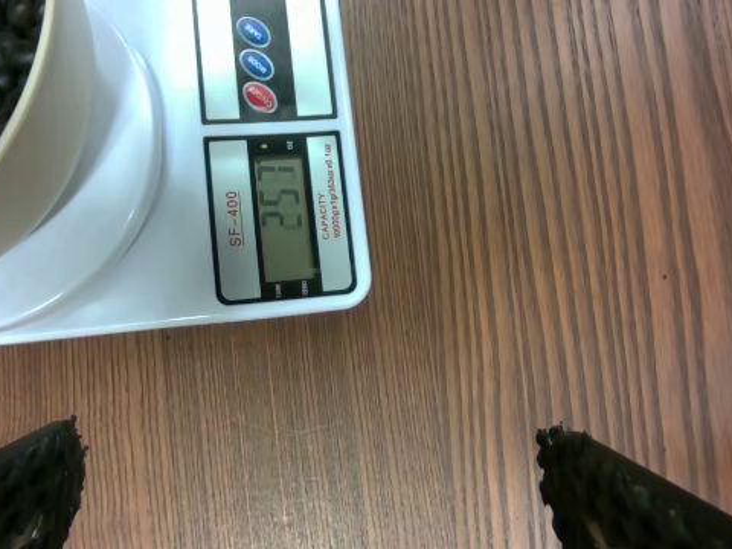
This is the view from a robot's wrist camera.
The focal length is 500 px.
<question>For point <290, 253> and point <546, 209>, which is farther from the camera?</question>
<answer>Point <546, 209></answer>
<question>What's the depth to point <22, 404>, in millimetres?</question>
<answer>198mm</answer>
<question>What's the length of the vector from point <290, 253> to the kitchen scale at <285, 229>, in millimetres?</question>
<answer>10mm</answer>
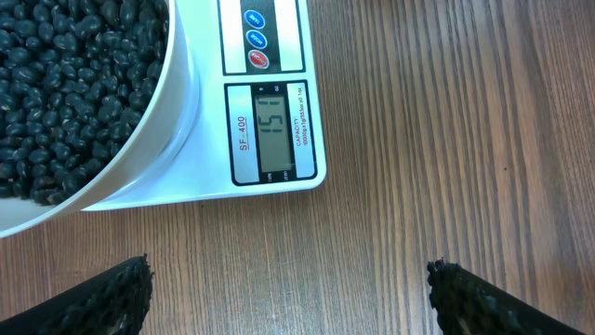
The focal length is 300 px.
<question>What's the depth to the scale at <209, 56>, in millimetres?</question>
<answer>200mm</answer>
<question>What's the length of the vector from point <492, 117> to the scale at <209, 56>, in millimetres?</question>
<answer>209mm</answer>
